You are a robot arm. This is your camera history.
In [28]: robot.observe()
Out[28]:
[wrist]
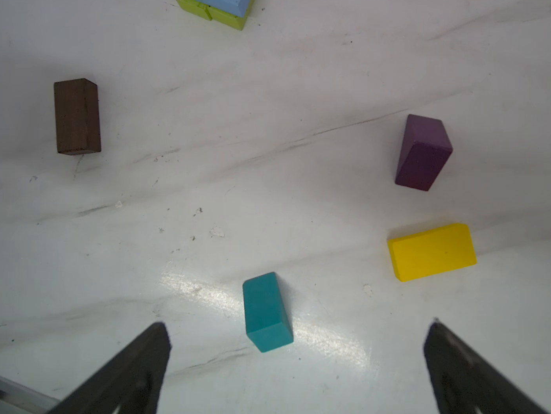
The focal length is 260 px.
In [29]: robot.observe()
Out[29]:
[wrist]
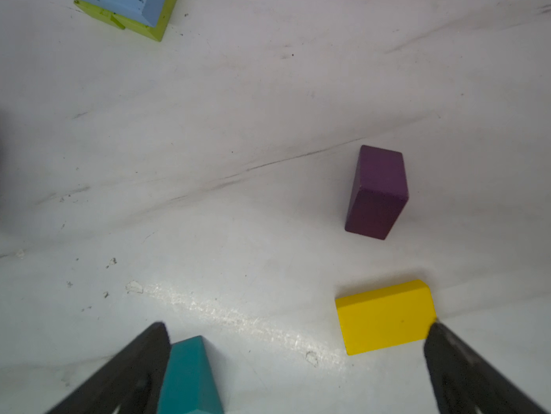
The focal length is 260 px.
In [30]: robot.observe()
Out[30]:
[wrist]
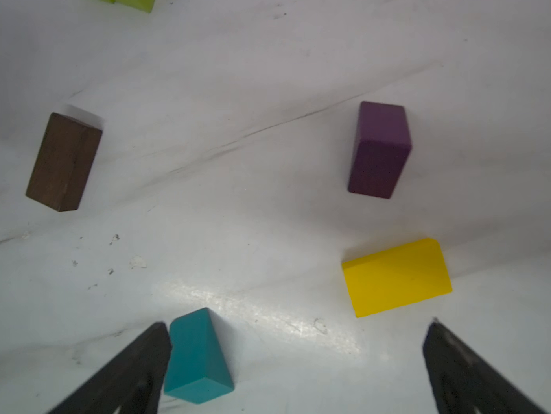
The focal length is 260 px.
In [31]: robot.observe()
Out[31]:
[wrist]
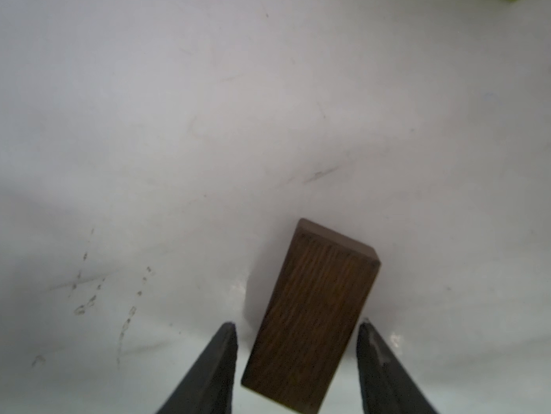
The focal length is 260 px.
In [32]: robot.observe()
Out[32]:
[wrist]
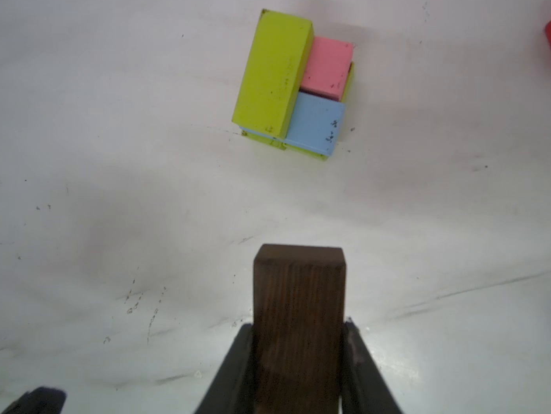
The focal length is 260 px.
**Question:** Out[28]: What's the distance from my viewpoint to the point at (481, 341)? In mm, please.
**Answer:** 213 millimetres

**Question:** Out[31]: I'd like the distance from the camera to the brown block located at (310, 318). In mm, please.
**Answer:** 90 millimetres

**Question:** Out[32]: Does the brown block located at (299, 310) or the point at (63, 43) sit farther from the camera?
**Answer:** The point at (63, 43)

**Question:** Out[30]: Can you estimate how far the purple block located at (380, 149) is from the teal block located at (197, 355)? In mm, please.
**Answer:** 165 millimetres

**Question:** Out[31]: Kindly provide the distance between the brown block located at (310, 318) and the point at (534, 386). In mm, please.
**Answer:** 87 millimetres

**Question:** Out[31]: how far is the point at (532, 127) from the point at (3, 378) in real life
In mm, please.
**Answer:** 243 millimetres

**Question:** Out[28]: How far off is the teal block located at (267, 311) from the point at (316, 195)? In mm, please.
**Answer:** 97 millimetres

